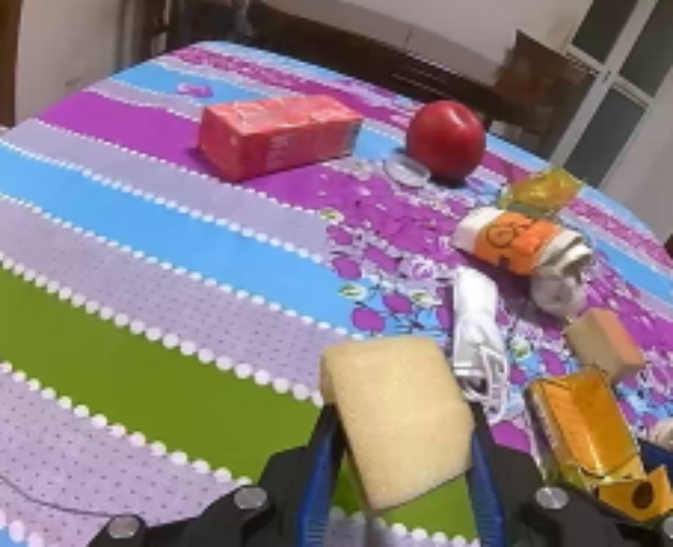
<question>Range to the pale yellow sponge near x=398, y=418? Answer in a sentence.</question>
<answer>The depth of the pale yellow sponge near x=398, y=418 is 9.9 centimetres.</answer>
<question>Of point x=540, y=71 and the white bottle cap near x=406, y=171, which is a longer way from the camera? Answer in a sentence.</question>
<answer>Looking at point x=540, y=71 and the white bottle cap near x=406, y=171, the one further back is point x=540, y=71.</answer>
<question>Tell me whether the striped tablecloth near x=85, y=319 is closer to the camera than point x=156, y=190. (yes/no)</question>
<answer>yes</answer>
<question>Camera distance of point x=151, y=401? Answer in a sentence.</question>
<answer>From the viewpoint of this photo, point x=151, y=401 is 15.7 centimetres away.</answer>
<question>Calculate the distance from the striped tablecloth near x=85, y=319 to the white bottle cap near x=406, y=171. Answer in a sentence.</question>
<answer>The vector from the striped tablecloth near x=85, y=319 to the white bottle cap near x=406, y=171 has a length of 30.0 centimetres.</answer>
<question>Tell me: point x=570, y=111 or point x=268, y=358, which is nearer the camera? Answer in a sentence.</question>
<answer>In this photo, of point x=570, y=111 and point x=268, y=358, the one closer to the camera is point x=268, y=358.</answer>
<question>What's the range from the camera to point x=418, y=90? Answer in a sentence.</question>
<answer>Point x=418, y=90 has a depth from the camera of 102.8 centimetres.</answer>
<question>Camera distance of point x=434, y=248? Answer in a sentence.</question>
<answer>In camera coordinates, point x=434, y=248 has a depth of 30.3 centimetres.</answer>
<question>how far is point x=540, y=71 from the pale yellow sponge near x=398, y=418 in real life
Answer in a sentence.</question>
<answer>As the crow flies, the pale yellow sponge near x=398, y=418 to point x=540, y=71 is 213.7 centimetres.</answer>
